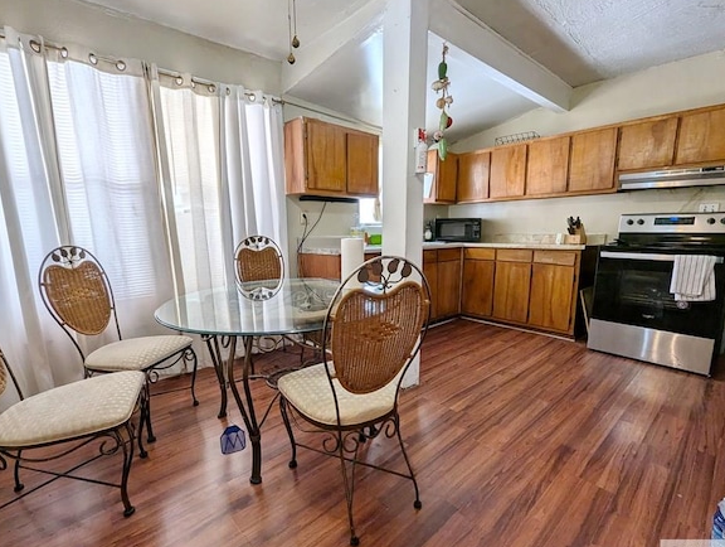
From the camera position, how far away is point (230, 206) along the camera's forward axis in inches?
106

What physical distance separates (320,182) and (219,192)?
0.88 metres

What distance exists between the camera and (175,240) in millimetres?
2428

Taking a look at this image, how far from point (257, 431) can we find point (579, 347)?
9.82ft

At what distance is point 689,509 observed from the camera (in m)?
1.34

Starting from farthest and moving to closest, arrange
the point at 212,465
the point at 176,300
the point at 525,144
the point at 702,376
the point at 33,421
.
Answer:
the point at 525,144 → the point at 702,376 → the point at 176,300 → the point at 212,465 → the point at 33,421

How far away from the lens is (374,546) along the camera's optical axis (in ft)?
3.82

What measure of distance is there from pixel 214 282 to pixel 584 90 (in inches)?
162

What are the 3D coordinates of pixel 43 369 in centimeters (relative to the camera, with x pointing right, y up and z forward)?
(-193, -58, 196)

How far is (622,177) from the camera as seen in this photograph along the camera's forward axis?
3.17m

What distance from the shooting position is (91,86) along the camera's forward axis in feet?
6.73

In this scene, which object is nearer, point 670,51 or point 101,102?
point 101,102

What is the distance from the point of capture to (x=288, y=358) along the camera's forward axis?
2.80 metres

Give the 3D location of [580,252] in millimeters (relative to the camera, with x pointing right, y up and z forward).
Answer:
(2014, 189, 3206)

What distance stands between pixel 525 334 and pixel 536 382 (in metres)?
1.19

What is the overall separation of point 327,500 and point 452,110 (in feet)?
12.6

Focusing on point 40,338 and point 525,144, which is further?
point 525,144

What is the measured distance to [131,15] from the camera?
220 centimetres

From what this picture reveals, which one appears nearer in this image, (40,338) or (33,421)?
(33,421)

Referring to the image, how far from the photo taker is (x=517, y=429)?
188cm

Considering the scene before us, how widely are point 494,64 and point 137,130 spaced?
2602 mm

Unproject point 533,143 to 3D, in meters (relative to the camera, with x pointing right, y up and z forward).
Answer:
(1.83, 1.40, 3.73)

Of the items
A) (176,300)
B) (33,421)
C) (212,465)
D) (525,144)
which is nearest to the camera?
(33,421)
